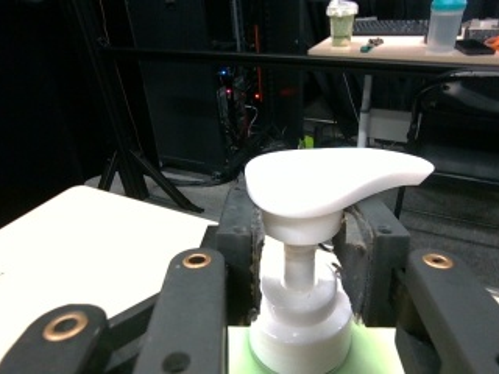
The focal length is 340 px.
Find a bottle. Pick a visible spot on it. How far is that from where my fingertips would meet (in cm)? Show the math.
Where the fingertips would meet: pixel (296, 206), depth ≈ 11.2 cm
Bottle: pixel (443, 42), depth ≈ 98.2 cm
Ahead = object depth - fingertip depth = 98.2 - 11.2 = 87.0 cm
Right of the fingertips ≈ 50.0 cm
Down from the fingertips ≈ -42.7 cm
Distance = √(ahead² + right² + down²) = √(87.0² + 50.0² + (-42.7)²) = 109.1 cm
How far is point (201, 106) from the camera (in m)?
1.628
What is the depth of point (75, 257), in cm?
50.6
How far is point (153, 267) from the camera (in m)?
0.481
